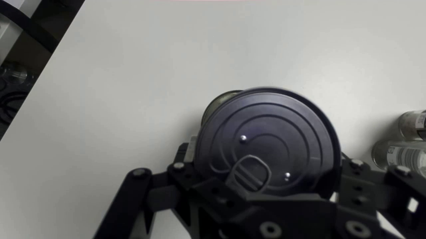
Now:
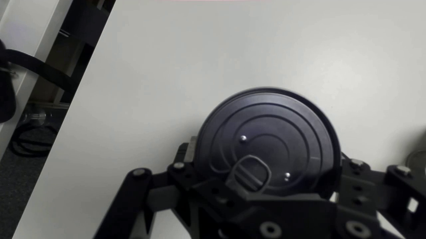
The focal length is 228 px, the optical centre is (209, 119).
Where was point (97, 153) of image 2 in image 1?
[67, 112]
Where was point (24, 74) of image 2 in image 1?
[7, 26]
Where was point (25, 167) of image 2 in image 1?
hidden
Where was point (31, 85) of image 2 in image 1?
[12, 38]
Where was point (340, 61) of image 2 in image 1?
[317, 44]
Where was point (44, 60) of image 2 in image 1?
[29, 16]
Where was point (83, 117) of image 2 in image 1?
[58, 74]
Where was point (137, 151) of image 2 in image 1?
[107, 113]
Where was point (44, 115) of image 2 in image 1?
[25, 74]
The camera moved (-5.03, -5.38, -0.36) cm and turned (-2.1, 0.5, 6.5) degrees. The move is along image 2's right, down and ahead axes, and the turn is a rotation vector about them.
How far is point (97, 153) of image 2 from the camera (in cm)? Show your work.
Match in image 1: (67, 112)
Lens distortion: small
Without the rotation = (67, 112) rotated by (2.1, -0.5, -6.5) degrees = (64, 120)
Parallax in x = 64 - 97 = -33 px
Pixels from centre = 64 - 209 = -145 px
Depth = (focal length · move right - pixels from centre · move ahead) / parallax = (228 · (-5.03) - (-145) · (-0.36)) / (-33) = (-1146.84 - 52.2) / (-33) = -1199.04 / (-33) = 36.3 cm
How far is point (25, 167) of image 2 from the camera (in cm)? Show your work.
Match in image 1: hidden, so can't triangulate
Estimated depth ≈ 116.8 cm
